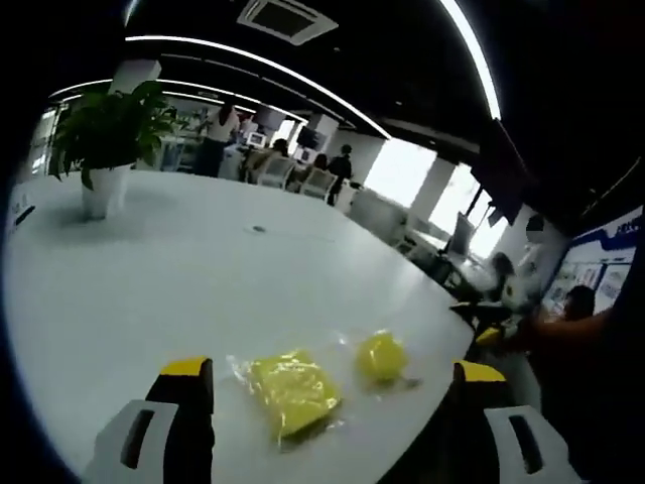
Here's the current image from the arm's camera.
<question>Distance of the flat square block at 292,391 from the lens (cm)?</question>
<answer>18.2 cm</answer>
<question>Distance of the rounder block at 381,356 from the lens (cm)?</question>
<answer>28.2 cm</answer>
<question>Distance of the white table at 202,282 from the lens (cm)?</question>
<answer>30.3 cm</answer>
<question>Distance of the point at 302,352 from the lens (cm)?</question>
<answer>23.3 cm</answer>
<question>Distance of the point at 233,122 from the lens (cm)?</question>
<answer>201.4 cm</answer>
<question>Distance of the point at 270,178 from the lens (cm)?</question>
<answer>273.8 cm</answer>
